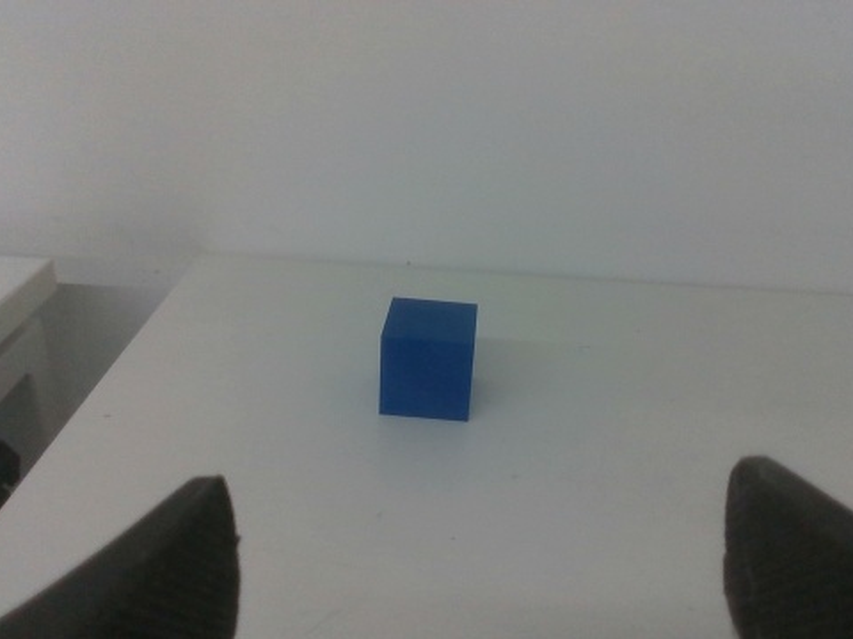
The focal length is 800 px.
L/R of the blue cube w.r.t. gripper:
left
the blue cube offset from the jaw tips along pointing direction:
303 millimeters
